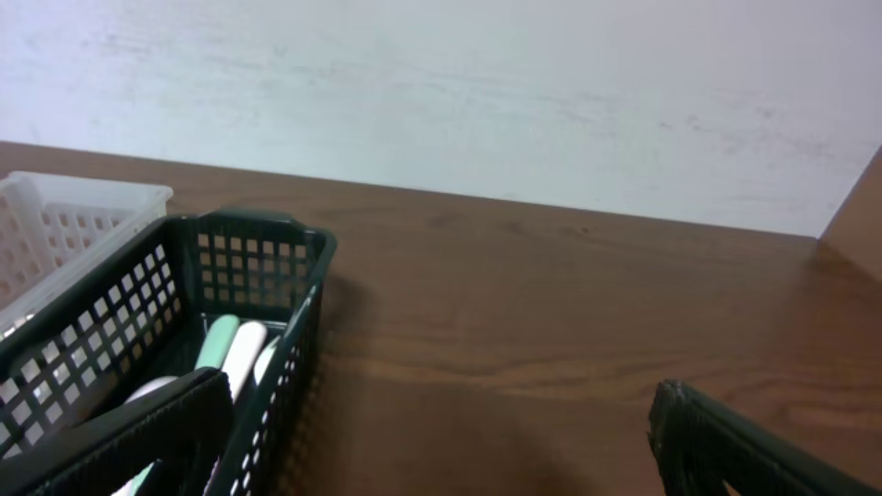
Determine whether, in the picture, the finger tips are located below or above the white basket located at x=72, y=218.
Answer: Below.
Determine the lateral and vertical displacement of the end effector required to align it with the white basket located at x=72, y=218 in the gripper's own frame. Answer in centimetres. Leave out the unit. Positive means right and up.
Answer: (-28.3, -5.1)
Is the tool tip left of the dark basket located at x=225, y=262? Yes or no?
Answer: No.
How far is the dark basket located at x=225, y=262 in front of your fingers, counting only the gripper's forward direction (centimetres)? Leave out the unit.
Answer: 22.5
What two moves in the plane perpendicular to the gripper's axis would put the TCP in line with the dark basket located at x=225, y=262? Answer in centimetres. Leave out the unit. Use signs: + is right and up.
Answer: (-16.0, -7.9)
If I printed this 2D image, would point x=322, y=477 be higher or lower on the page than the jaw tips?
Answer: Lower.
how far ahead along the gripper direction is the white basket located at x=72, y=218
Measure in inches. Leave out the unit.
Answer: 9.7
